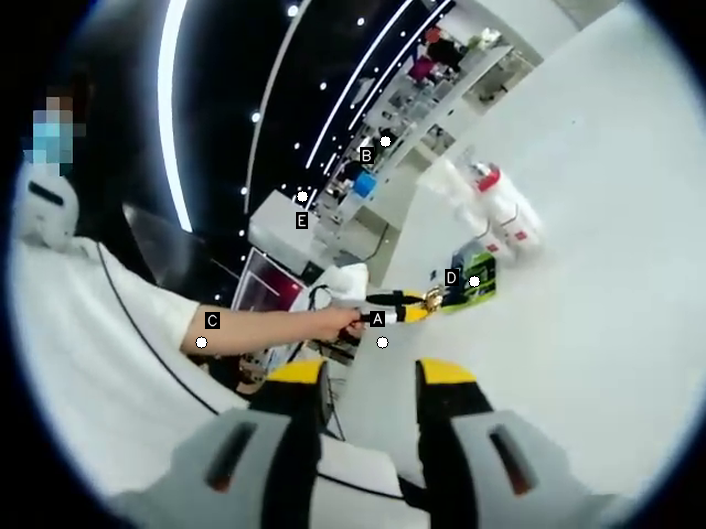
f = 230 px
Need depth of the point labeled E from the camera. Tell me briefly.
The depth of the point labeled E is 5.356 metres.

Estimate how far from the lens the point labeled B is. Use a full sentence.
The depth at the point labeled B is 4.937 metres.

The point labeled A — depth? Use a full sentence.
From the look of it, the point labeled A is 0.533 metres from the camera.

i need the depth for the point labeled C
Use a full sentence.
The point labeled C appears at a camera distance of 0.290 metres.

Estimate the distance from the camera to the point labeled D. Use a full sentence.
From the look of it, the point labeled D is 0.356 metres from the camera.

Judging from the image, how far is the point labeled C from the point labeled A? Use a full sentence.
The point labeled A lies at a distance from the point labeled C of about 0.399 metres.

